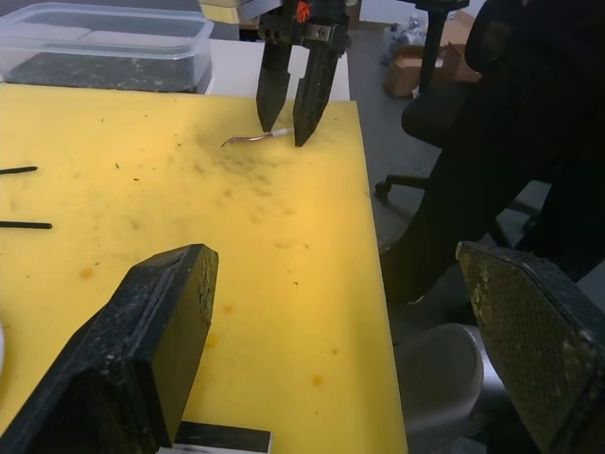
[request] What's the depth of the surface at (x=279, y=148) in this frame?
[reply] About 30.1 cm from the camera.
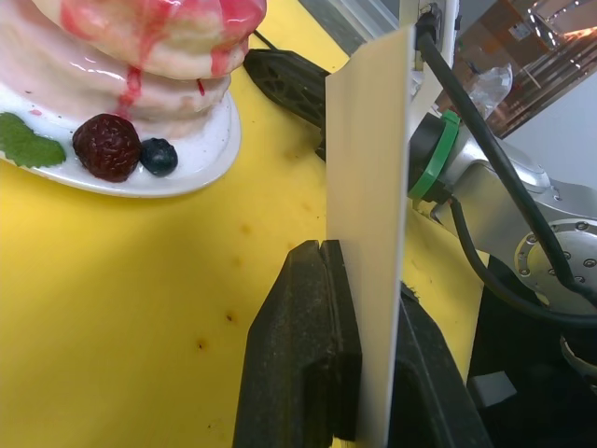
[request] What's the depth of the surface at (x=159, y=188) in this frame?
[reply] About 12.8 cm from the camera.
